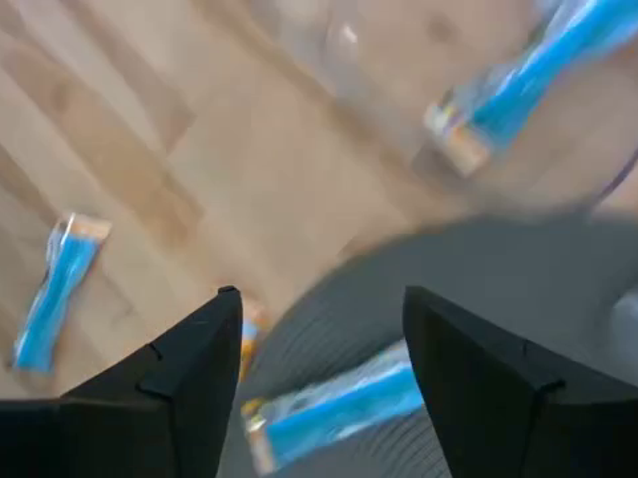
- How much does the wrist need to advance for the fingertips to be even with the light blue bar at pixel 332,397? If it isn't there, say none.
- 106 mm
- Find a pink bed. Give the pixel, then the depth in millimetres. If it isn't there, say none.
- none
